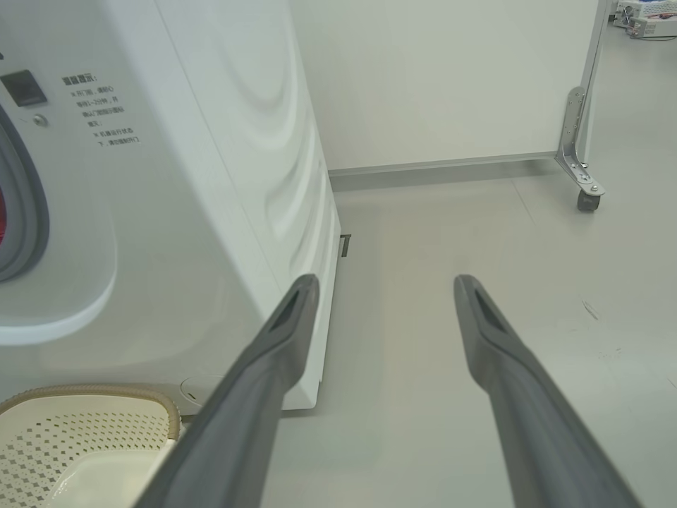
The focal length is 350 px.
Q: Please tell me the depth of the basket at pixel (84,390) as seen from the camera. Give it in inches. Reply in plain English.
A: Looking through the camera, the basket at pixel (84,390) is about 18.3 in away.
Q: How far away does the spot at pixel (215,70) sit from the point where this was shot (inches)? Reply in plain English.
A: In this image, the depth of the spot at pixel (215,70) is roughly 13.0 in.
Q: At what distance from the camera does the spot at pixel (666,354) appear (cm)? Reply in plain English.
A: Relative to the camera, the spot at pixel (666,354) sits at a depth of 49.3 cm.
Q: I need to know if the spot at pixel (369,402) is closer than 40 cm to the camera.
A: no
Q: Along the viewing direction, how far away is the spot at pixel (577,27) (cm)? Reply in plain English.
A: In camera coordinates, the spot at pixel (577,27) has a depth of 72.7 cm.
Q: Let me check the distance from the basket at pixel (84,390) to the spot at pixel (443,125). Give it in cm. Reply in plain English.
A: The Euclidean distance from the basket at pixel (84,390) to the spot at pixel (443,125) measures 88.6 cm.
